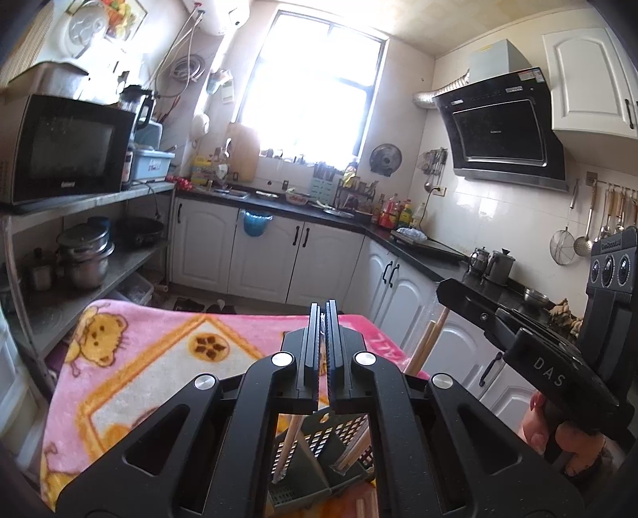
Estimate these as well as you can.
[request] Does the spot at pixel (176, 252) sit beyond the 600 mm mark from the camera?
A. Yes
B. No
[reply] A. Yes
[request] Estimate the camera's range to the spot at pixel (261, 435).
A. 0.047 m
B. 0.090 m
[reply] A. 0.047 m
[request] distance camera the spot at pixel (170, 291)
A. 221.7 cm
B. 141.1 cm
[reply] B. 141.1 cm
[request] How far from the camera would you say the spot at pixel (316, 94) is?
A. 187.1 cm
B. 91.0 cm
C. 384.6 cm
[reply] A. 187.1 cm
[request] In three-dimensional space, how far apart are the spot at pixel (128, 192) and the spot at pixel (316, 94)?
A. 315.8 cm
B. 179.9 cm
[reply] B. 179.9 cm
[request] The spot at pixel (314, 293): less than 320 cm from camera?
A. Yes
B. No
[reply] A. Yes
